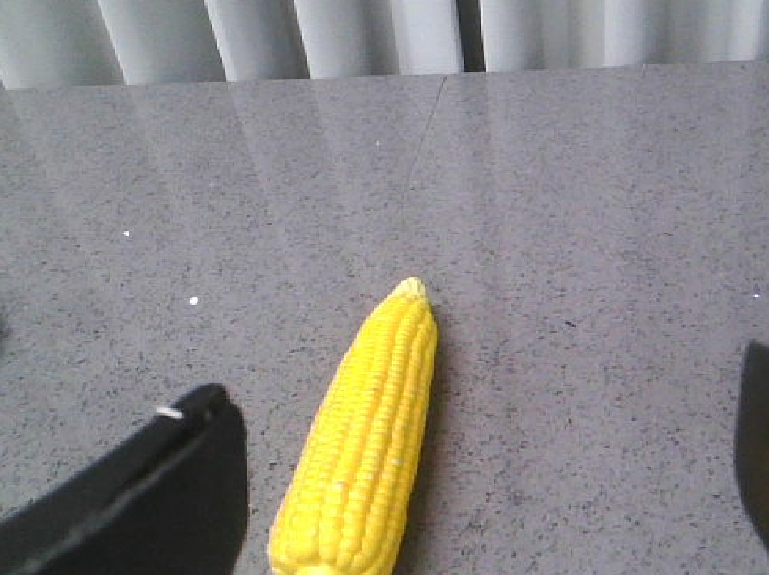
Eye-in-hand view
- what sideways move puts the gripper in line with the corn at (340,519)? (Unit: cm) Round it.
- 6 centimeters left
- Is the corn still farther away than 30 centimeters along the line the tool tip is pointing?
- nope
